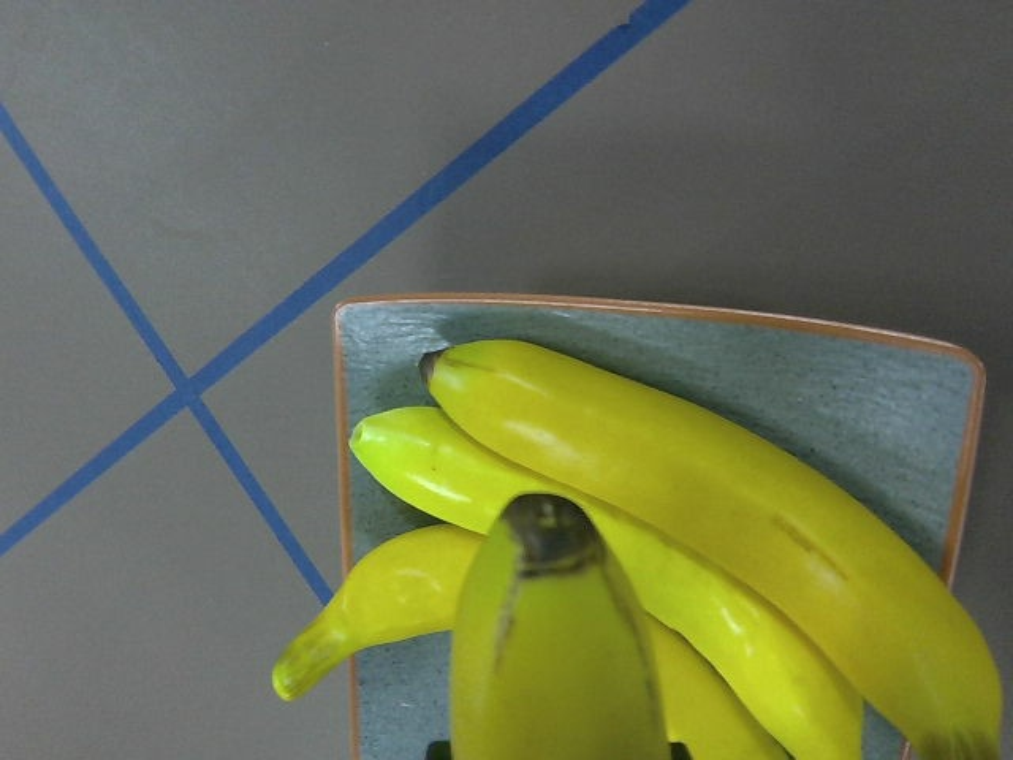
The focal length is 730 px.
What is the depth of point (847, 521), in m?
0.220
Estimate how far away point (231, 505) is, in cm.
39.1
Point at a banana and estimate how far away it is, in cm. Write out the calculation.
Pixel: (719, 490)
Opposite edges: (486, 340), (1000, 706)
Span in the image = √((1000 − 486)² + (706 − 340)²) = 631 px
Actual span ≈ 18.1 cm
Depth = focal length × actual span / span in the image = 730 × 18.1 / 631 = 20.9 cm
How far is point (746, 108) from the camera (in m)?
0.264
